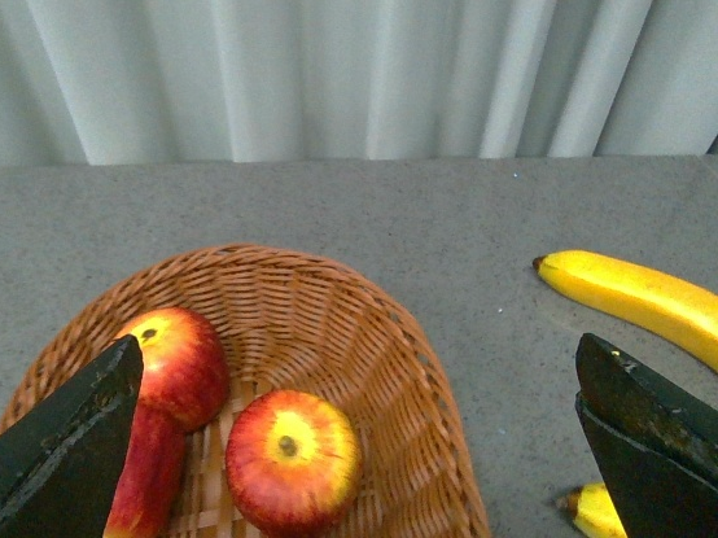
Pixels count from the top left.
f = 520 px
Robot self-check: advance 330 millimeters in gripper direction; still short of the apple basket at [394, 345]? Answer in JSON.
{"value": false}
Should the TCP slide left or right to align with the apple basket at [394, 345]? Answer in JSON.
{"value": "right"}
